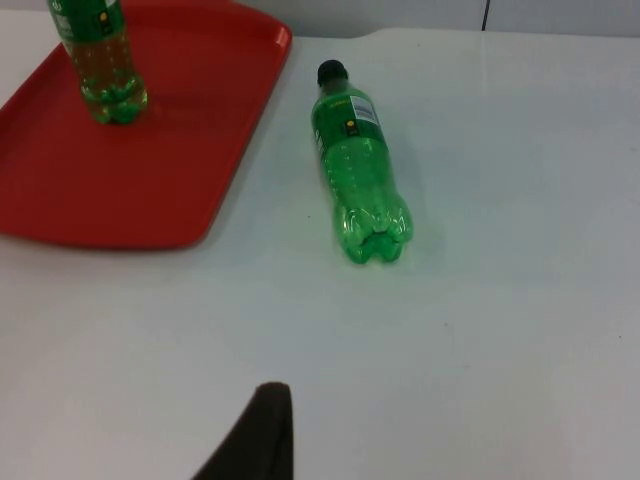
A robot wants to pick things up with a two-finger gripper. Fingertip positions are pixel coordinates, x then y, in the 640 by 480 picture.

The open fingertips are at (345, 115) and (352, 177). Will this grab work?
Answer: No

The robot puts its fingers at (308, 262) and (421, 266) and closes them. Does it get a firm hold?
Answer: No

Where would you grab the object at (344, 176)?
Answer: [[310, 176], [400, 163]]

